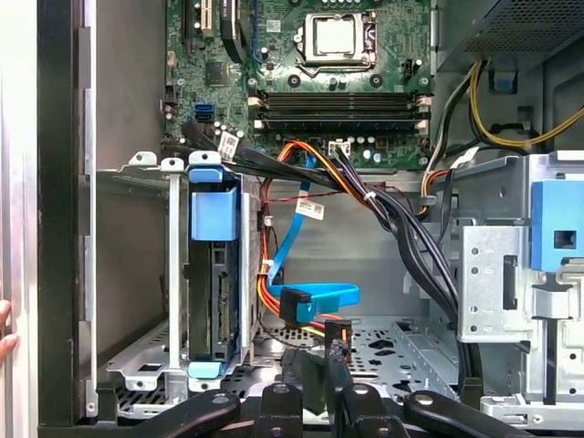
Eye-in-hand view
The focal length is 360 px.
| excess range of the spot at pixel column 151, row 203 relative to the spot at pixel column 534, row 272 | 12.9 centimetres |
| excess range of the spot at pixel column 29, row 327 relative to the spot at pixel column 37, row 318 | 18.3 centimetres |
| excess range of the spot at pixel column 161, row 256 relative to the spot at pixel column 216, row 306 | 13.7 centimetres |
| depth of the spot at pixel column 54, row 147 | 17.9 centimetres |
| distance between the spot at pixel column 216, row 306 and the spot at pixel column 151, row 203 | 15.4 centimetres |
